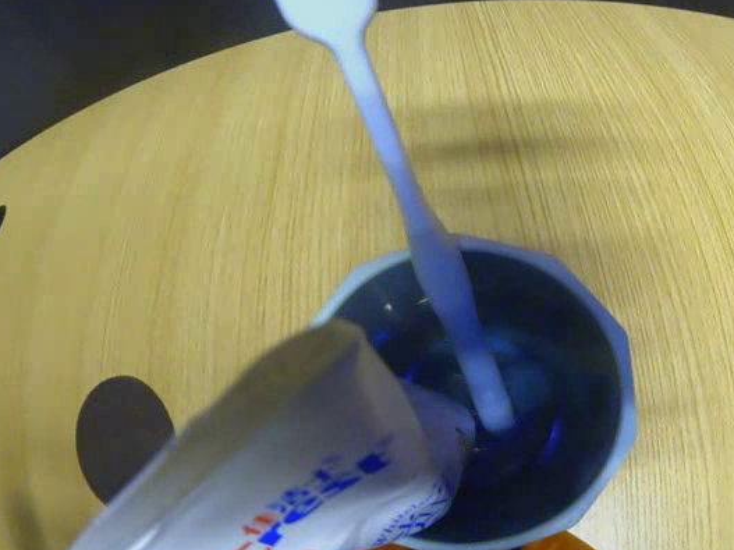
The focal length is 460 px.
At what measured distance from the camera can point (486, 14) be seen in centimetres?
28.0

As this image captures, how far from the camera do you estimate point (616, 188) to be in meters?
0.198

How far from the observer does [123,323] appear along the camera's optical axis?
0.254 metres

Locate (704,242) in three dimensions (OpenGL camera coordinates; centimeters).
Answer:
(16.3, 2.3, -17.4)

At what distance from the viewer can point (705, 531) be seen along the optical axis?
12.3cm

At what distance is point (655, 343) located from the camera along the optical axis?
0.542 ft

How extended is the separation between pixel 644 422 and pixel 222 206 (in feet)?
0.873

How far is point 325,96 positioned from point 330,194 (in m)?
0.093

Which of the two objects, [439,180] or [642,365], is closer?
[642,365]

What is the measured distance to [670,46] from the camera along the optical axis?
226 millimetres

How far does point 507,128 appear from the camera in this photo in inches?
8.98

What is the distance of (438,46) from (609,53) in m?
0.118

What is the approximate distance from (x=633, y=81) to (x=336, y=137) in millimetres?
191

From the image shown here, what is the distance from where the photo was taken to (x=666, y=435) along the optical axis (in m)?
0.148

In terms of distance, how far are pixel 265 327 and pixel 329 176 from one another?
10.4 centimetres

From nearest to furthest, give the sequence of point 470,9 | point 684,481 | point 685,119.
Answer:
point 684,481 < point 685,119 < point 470,9

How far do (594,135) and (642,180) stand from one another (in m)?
0.040

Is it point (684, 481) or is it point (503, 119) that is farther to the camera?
point (503, 119)

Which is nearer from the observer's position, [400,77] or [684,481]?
[684,481]

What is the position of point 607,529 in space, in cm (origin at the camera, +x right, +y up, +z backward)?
(9.8, -12.3, -14.0)

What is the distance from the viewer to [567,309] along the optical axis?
8.9 cm

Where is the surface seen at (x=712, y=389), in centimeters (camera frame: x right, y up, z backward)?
(15.2, -5.6, -14.9)

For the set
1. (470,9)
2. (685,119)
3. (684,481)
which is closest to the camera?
(684,481)
